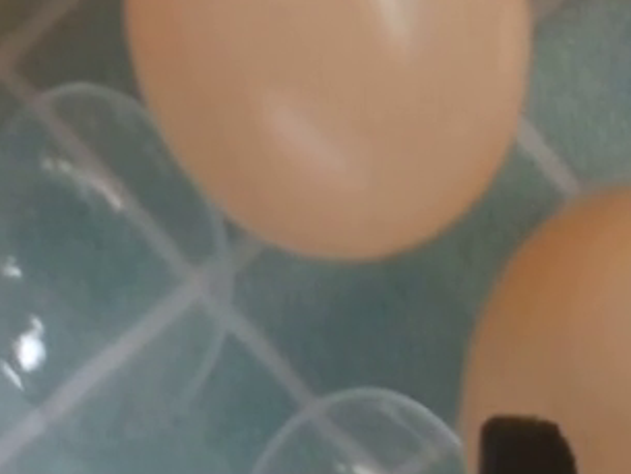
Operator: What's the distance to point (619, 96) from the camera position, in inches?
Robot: Depth: 6.6 in.
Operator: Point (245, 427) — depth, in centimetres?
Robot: Its depth is about 19.7 cm.
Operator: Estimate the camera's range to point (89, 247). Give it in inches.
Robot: About 7.6 in from the camera.
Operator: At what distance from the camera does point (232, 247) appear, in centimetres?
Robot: I'd estimate 18.8 cm.
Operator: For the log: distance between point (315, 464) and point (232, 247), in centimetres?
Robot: About 3.7 cm.
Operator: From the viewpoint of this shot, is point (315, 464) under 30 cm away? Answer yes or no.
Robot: yes
